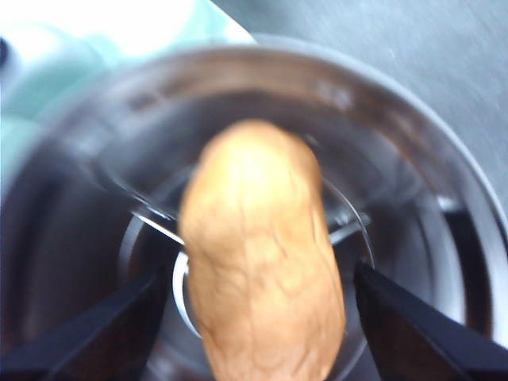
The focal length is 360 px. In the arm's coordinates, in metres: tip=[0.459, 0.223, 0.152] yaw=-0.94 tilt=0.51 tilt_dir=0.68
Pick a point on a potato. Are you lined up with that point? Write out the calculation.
Potato: pixel (259, 238)
Going straight down, the gripper lands at: (263, 275)
Error right in the image ≈ -0.002 m
Error up in the image ≈ 0.013 m
Image right, in the arm's axes = (cos(yaw), sin(yaw)) = (cos(-0.94), sin(-0.94)) = (0.590, -0.808)
Image up, in the arm's axes = (-sin(yaw), cos(yaw)) = (0.808, 0.590)
Move = error right × image right + error up × image up = -0.002 × (0.590, -0.808) + 0.013 × (0.808, 0.590) = (0.009, 0.009) m
Goal = tip + move = (0.459, 0.223) + (0.009, 0.009) = (0.468, 0.232) m
Length of the move = √(0.009² + 0.009²) = 0.013 m
Lined up (within 0.02 m)? 0.013 < 0.02, so yes
